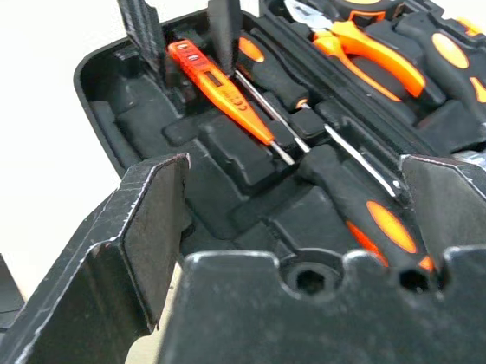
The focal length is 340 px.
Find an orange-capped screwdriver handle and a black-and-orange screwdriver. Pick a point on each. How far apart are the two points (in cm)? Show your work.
Orange-capped screwdriver handle: pixel (357, 43), depth ≈ 26.0 cm
Black-and-orange screwdriver: pixel (201, 69), depth ≈ 22.5 cm
Difference across the image ≈ 11.4 cm
Depth difference = 26.0 - 22.5 = 3.5 cm
Straight-line distance = sqrt(difference across the image^2 + depth difference^2) = sqrt(11.4^2 + 3.5^2) = 11.9 cm
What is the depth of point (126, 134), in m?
0.206
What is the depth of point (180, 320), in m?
0.042
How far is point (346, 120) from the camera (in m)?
0.223
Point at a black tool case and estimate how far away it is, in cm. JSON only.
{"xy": [243, 311], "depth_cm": 4.3}
